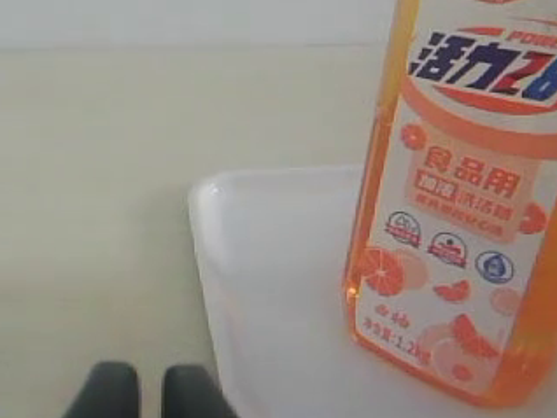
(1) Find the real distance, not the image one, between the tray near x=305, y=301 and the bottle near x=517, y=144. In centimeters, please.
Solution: I get 15.0 centimeters.
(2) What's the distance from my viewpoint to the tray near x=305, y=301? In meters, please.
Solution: 0.405 meters from the camera.
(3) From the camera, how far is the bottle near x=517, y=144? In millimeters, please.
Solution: Close to 284 millimeters.
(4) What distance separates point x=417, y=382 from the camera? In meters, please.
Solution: The depth is 0.368 meters.
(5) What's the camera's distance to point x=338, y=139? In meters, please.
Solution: Estimated at 0.537 meters.
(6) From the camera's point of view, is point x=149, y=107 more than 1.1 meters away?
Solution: No
